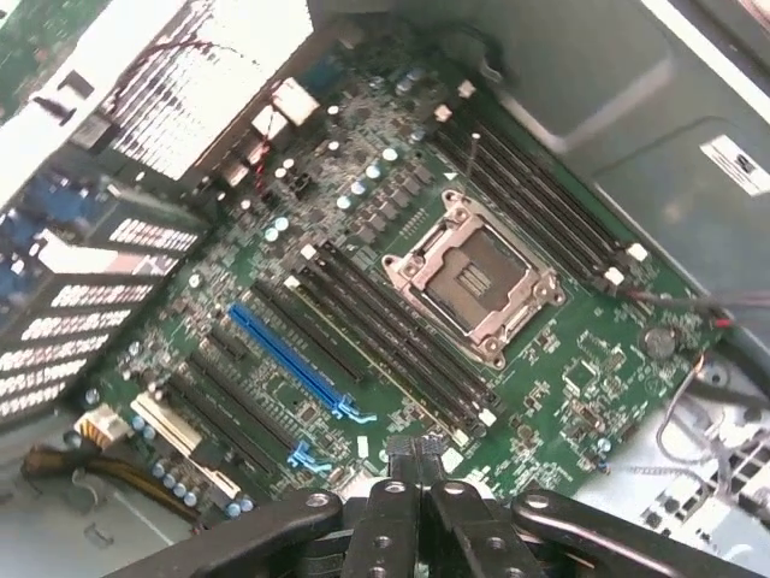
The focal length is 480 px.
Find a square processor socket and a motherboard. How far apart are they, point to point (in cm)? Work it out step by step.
Square processor socket: pixel (472, 276), depth: about 30.0 cm
Motherboard: pixel (407, 273), depth: about 29.4 cm
Offset across the image: about 4.1 cm
Depth offset = 30.0 - 29.4 = 0.6 cm
Total distance = sqrt(offset across the image^2 + depth offset^2) = sqrt(4.1^2 + 0.6^2) = 4.1 cm
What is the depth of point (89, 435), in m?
0.273
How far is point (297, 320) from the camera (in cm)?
29.3
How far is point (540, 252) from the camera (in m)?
0.301
